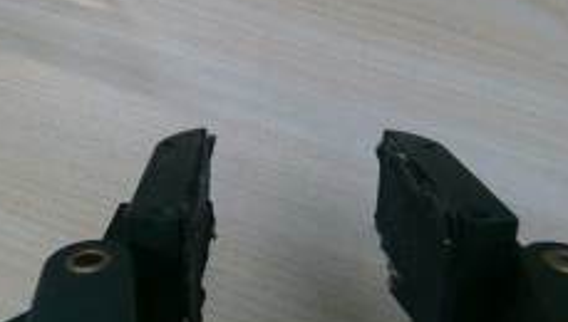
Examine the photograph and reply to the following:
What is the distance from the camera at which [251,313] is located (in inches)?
5.13

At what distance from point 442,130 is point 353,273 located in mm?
47

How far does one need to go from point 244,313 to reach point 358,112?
0.062 m

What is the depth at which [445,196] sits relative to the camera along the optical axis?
7.6 cm

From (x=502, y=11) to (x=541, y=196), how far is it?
58mm

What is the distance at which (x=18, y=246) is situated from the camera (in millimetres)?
137

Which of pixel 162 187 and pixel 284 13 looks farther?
pixel 284 13

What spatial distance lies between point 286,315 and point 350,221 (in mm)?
28

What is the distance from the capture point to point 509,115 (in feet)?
0.492

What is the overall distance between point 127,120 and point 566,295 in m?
0.119

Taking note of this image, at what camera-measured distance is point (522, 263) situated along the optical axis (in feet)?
0.233

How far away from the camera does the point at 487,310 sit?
76 millimetres

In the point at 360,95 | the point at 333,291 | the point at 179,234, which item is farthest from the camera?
the point at 360,95

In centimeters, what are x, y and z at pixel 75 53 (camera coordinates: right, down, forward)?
(-6.4, -3.3, 16.1)

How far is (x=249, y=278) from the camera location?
0.438ft

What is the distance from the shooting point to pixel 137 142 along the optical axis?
0.149 metres

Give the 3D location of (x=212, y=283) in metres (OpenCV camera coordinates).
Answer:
(-0.018, 0.030, 0.133)

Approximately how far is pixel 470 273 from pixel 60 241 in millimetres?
105

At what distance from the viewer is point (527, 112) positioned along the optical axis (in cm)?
15.0

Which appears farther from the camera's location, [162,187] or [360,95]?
[360,95]

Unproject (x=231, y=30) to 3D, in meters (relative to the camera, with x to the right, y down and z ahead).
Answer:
(-0.016, -0.040, 0.163)

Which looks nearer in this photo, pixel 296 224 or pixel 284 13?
pixel 296 224

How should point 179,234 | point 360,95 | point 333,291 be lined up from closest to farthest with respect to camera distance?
point 179,234 < point 333,291 < point 360,95
